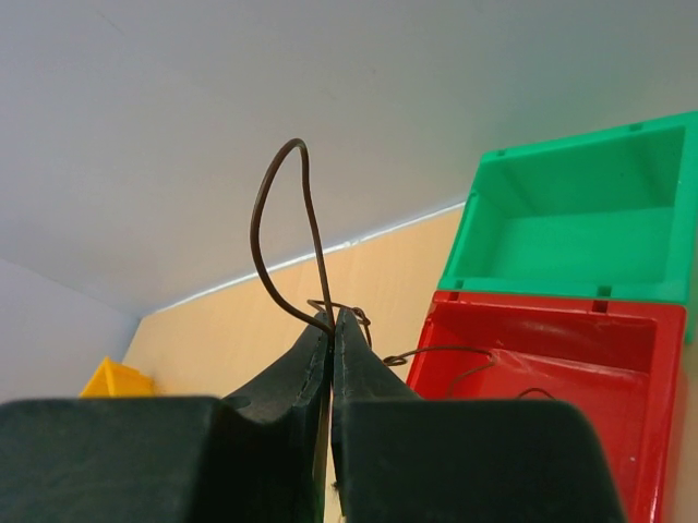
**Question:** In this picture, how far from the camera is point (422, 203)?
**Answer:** 46 centimeters

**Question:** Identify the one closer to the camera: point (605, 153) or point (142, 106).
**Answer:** Point (605, 153)

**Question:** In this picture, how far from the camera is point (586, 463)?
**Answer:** 3 centimeters

